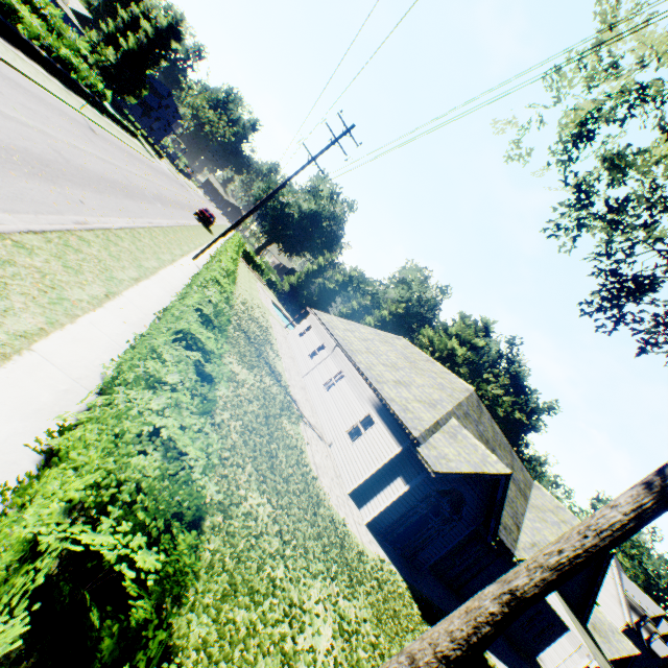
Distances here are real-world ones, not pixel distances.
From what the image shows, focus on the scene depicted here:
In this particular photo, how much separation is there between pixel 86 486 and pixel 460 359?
2000 inches

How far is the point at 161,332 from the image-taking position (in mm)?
6156

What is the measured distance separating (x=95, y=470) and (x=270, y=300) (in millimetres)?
41485

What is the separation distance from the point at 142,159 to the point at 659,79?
38403 mm

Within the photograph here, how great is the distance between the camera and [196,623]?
13.6 ft

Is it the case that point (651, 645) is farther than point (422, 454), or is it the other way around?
point (651, 645)

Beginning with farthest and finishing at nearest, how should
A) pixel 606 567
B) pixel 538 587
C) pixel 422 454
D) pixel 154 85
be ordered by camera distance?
pixel 154 85, pixel 606 567, pixel 422 454, pixel 538 587

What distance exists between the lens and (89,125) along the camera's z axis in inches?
853

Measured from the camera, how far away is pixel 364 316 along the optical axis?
2594 inches

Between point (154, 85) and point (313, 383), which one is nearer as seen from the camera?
point (313, 383)

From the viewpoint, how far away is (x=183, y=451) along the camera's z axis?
11.7ft

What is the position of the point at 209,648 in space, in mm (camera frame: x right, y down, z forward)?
(-1520, 3835, 4070)

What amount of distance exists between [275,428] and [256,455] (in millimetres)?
2555

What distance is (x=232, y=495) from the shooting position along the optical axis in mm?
6562

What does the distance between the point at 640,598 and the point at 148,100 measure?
107 metres

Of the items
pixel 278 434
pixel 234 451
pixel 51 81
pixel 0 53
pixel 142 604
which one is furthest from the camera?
pixel 51 81

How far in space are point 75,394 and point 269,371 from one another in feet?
37.2

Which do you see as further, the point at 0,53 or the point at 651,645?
the point at 651,645

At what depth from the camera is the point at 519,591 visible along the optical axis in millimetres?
5664

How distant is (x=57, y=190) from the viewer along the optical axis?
9.99m

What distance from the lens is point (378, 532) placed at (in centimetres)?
1255

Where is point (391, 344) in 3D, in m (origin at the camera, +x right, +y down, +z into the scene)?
(4.43, 0.84, 25.52)

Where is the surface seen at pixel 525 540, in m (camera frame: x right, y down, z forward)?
(10.21, 10.99, 17.81)
